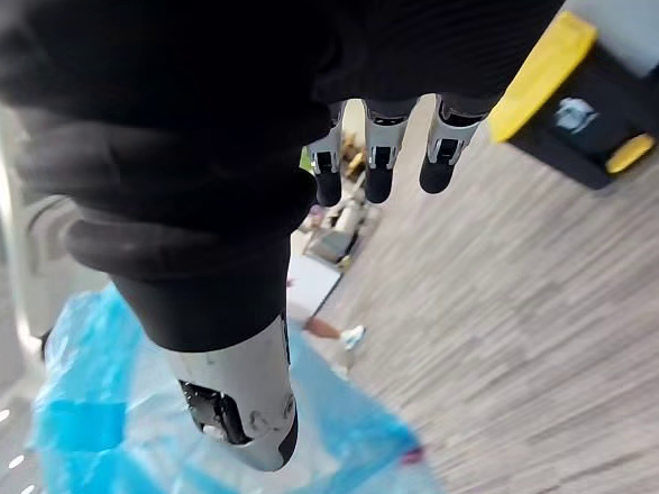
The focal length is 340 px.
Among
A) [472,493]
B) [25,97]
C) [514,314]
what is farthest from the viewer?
[514,314]

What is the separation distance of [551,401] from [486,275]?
2.202ft

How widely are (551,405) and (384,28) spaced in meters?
1.079

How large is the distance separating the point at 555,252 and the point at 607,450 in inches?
25.90

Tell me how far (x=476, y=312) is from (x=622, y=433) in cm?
72.6

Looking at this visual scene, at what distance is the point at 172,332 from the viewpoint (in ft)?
0.243

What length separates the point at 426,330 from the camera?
170.5 cm

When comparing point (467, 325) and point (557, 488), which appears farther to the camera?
point (467, 325)

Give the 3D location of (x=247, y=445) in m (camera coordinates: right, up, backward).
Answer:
(-0.026, -0.063, -0.104)

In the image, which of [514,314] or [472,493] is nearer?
[472,493]

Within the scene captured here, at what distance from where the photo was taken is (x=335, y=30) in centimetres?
5.8

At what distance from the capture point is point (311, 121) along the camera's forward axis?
2.44 inches

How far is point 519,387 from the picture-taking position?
3.246 feet

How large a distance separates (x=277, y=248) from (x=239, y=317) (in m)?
0.019

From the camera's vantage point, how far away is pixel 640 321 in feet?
2.552

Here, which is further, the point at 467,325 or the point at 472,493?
the point at 467,325

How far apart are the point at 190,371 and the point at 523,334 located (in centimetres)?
123.0

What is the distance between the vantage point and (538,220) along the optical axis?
1.353m

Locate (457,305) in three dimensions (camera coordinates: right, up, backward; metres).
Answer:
(0.593, -0.275, -1.564)

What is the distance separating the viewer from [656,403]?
2.147 feet

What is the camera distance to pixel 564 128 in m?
1.053

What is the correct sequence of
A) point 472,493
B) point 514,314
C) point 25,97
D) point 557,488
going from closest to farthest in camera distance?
point 25,97
point 557,488
point 472,493
point 514,314

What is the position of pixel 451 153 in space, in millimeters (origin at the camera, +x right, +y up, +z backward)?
(62, 48, -177)
